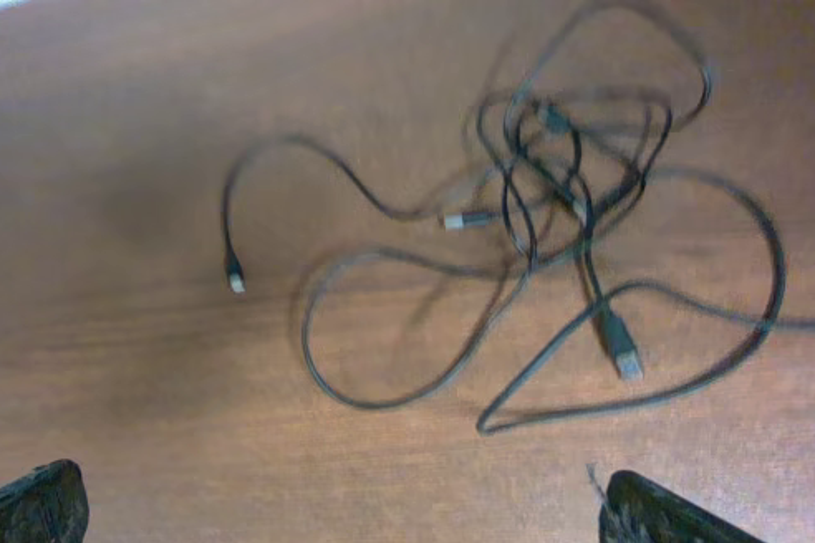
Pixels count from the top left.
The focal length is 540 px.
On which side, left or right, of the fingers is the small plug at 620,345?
right
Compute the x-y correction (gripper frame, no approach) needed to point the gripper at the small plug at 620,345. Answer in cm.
right 16.0 centimeters, down 8.7 centimeters
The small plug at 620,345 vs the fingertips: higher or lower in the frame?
higher
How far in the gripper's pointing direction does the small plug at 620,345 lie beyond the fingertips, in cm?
20.6 centimeters
